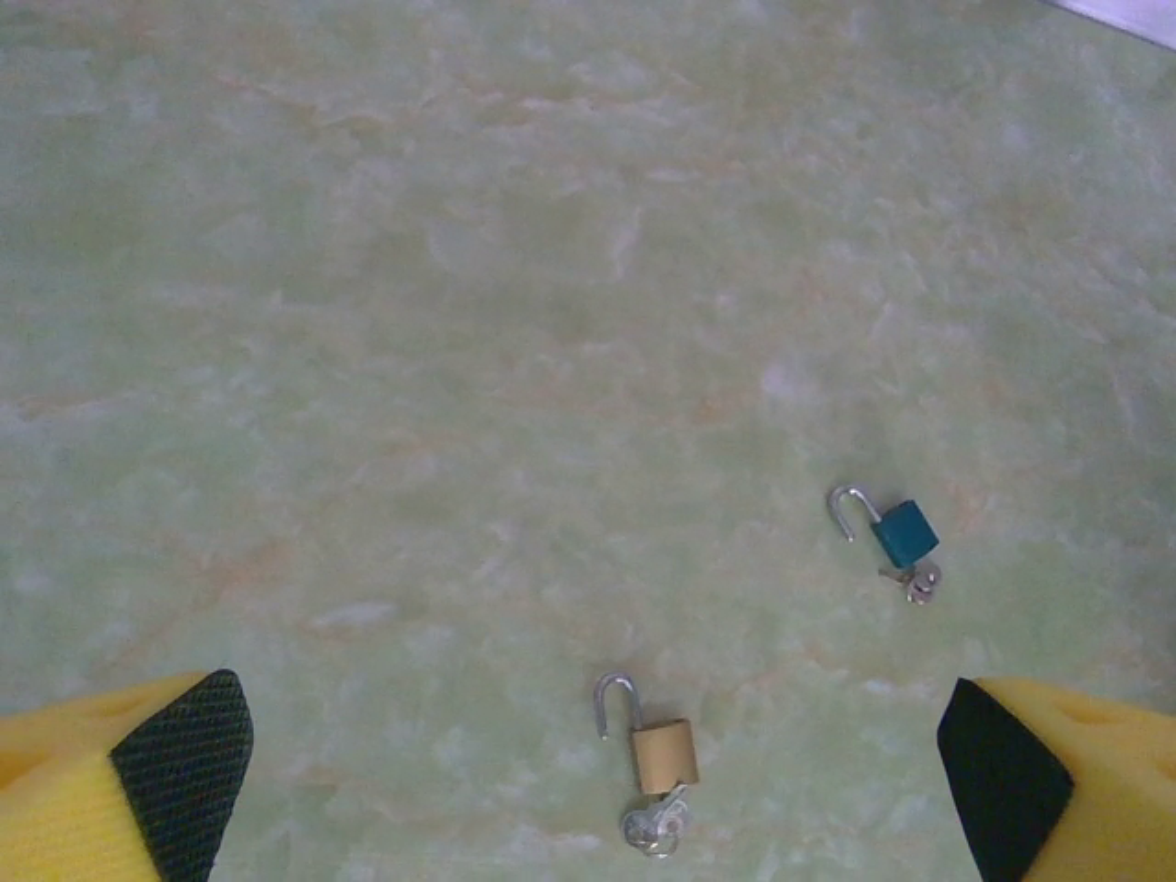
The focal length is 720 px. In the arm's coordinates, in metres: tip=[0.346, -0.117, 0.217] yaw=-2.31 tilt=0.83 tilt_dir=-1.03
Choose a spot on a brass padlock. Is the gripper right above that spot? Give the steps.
Brass padlock: at (664, 754)
Going straight down, the gripper lands at: (442, 651)
Offset right in the picture ≈ 0.090 m
Offset up in the picture ≈ -0.039 m
Picture right, in the arm's axes = (cos(yaw), sin(yaw)) = (cos(-2.31), sin(-2.31)) = (-0.674, -0.739)
Picture up, in the arm's axes = (-sin(yaw), cos(yaw)) = (0.739, -0.674)
Move = offset right × picture right + offset up × picture up = 0.090 × (-0.674, -0.739) + (-0.039) × (0.739, -0.674) = (-0.089, -0.040) m
Goal = tip + move = (0.346, -0.117) + (-0.089, -0.040) = (0.257, -0.157) m
Length of the move = √((-0.089)² + (-0.040)²) = 0.098 m
Lined up (within 0.02 m)? 0.098 ≥ 0.02, so no
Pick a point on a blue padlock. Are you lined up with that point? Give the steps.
Blue padlock: at (904, 533)
Going straight down, the gripper lands at: (442, 651)
Offset right in the picture ≈ 0.212 m
Offset up in the picture ≈ 0.057 m
Picture right, in the arm's axes = (cos(yaw), sin(yaw)) = (cos(-2.31), sin(-2.31)) = (-0.674, -0.739)
Picture up, in the arm's axes = (-sin(yaw), cos(yaw)) = (0.739, -0.674)
Move = offset right × picture right + offset up × picture up = 0.212 × (-0.674, -0.739) + 0.057 × (0.739, -0.674) = (-0.101, -0.195) m
Goal = tip + move = (0.346, -0.117) + (-0.101, -0.195) = (0.245, -0.312) m
Length of the move = √((-0.101)² + (-0.195)²) = 0.220 m
Lined up (within 0.02 m)? 0.220 ≥ 0.02, so no
